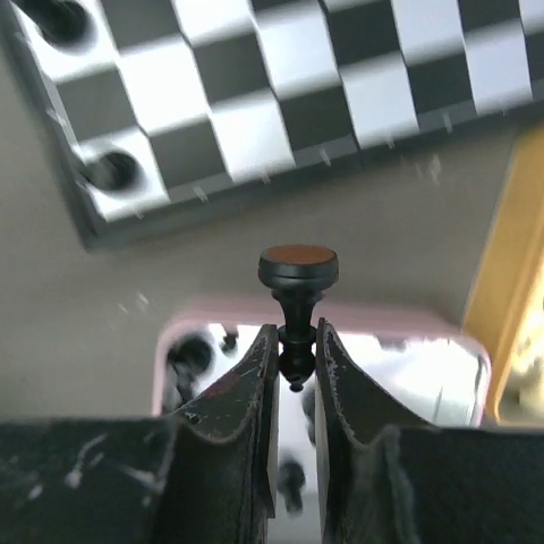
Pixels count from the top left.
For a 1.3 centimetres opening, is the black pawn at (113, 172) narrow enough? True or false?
False
